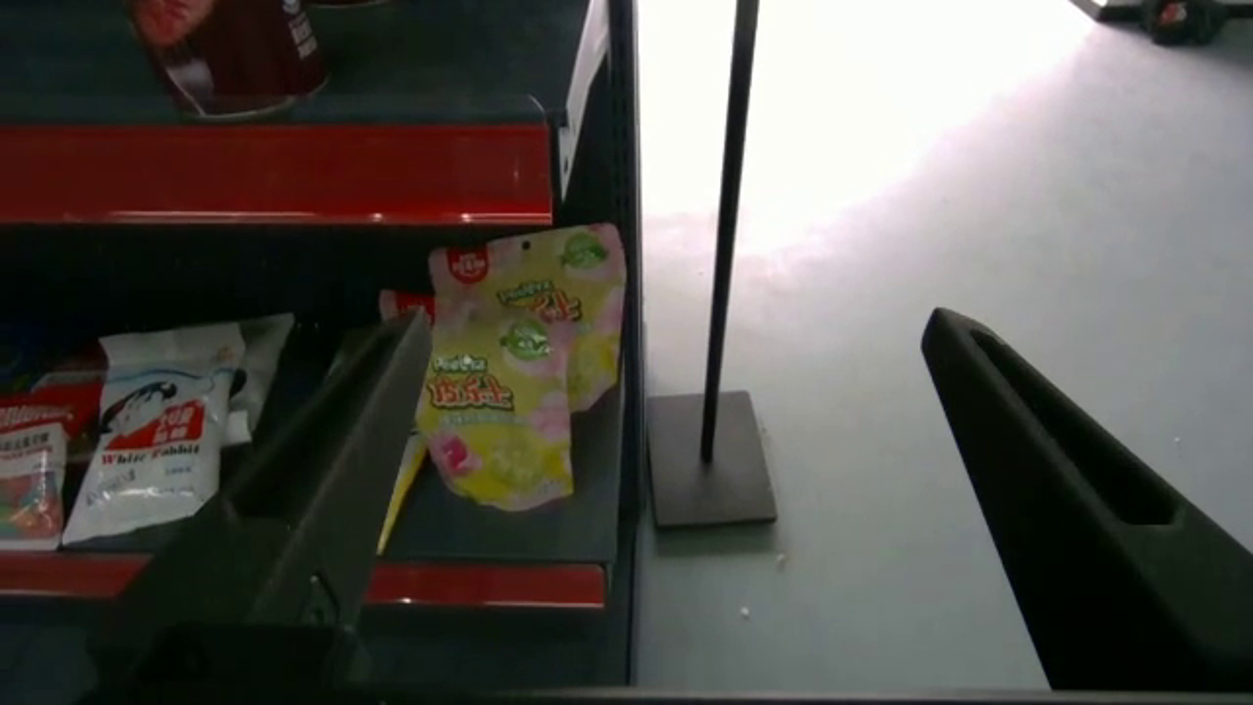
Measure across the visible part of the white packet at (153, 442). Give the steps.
Physical size: about 21.0 cm
Opposite edges: (137, 527), (175, 329)
Apparent size = sqrt((175 - 137)^2 + (527 - 329)^2) = 202 px
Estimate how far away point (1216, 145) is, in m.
1.982
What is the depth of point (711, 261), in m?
1.618
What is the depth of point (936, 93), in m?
2.118
